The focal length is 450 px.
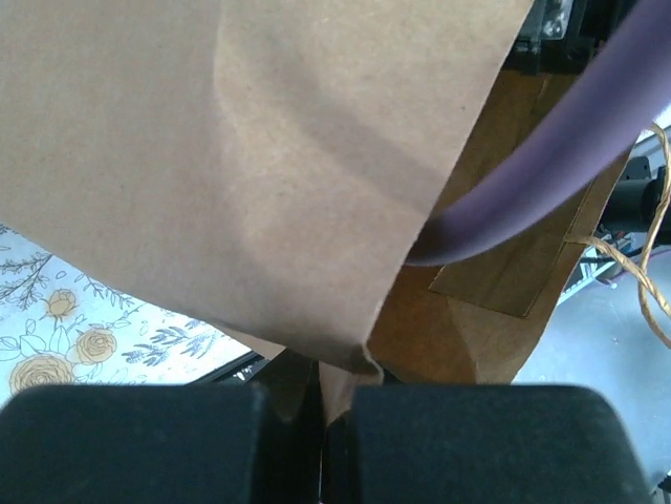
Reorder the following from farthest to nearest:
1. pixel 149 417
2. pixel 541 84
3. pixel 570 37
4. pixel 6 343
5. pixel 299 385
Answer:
pixel 6 343, pixel 541 84, pixel 570 37, pixel 299 385, pixel 149 417

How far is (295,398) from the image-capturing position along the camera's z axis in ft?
0.248

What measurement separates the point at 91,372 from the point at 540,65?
34.5 cm

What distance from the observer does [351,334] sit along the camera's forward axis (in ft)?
0.280

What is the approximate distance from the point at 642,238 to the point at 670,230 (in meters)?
0.158

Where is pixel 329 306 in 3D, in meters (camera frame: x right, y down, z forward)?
(-0.001, 0.010, 0.086)

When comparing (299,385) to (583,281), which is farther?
(583,281)

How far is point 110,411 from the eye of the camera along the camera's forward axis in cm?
3.3

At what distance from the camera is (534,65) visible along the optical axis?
0.157 meters

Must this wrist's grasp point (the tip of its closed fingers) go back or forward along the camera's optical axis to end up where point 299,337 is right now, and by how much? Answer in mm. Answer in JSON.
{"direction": "back", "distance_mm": 59}

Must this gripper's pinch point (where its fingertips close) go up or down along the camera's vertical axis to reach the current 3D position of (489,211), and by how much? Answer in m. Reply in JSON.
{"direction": "up", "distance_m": 0.026}

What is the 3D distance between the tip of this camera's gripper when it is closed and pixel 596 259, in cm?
54.4

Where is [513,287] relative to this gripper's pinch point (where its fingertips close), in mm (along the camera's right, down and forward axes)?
(83, -4, 55)

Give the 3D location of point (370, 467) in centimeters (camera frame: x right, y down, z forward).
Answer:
(0.2, 1.5, 3.0)

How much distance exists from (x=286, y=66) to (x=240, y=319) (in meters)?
0.053

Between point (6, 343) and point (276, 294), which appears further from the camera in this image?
point (6, 343)

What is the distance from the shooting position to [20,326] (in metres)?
0.311

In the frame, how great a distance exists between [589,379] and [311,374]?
62.7cm

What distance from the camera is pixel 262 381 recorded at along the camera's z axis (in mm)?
85

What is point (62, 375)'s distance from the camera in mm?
324

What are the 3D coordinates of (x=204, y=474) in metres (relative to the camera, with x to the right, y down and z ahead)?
(-0.009, 0.015, 0.030)

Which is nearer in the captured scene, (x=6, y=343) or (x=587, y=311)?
(x=6, y=343)

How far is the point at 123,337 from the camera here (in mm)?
340

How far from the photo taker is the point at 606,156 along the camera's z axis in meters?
0.048

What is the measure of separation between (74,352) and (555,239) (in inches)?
12.81

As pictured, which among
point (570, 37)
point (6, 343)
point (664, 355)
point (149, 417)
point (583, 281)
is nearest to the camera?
point (149, 417)
